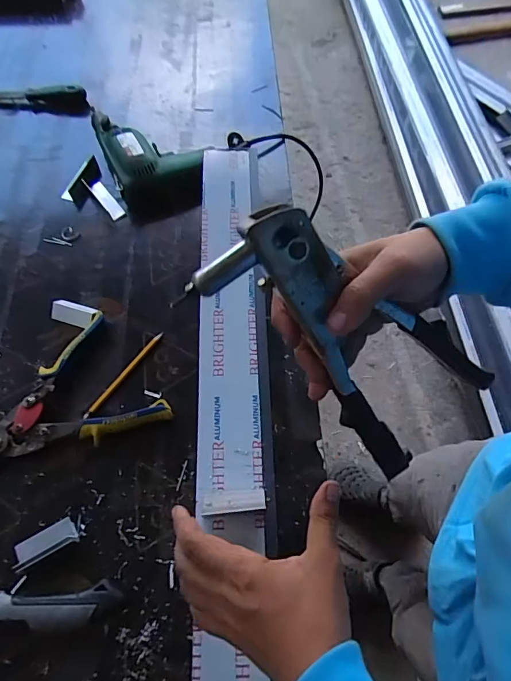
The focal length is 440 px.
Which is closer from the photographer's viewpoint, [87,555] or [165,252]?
[87,555]

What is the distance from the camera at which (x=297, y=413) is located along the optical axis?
0.53 meters

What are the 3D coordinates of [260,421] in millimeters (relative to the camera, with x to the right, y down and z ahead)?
(6, 82, 452)

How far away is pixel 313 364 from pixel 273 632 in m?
0.18

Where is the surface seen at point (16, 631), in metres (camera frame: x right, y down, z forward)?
(-0.231, 0.282, 0.430)

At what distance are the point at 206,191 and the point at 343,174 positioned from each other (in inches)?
53.00

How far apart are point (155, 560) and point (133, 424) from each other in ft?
0.47

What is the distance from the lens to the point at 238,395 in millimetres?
463

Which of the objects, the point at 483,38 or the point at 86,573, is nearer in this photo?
the point at 86,573

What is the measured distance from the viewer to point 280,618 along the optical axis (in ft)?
0.95

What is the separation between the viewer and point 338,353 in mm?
314

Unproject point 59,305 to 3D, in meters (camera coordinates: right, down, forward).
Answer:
(-0.260, -0.046, 0.591)

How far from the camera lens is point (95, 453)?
0.51 metres

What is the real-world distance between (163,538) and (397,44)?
2.13 m

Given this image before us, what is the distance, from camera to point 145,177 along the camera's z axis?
0.66 meters

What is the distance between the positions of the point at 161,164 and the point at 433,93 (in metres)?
1.57

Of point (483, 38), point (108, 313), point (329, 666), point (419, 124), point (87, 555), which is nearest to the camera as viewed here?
point (329, 666)

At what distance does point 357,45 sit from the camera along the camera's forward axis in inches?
83.26

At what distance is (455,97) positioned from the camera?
1.78 meters

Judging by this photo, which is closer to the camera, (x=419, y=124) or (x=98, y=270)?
(x=98, y=270)

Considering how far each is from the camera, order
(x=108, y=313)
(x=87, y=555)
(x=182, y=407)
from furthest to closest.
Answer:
1. (x=108, y=313)
2. (x=182, y=407)
3. (x=87, y=555)

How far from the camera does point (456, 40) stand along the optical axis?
6.945 ft

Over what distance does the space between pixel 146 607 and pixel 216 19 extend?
1.06 metres
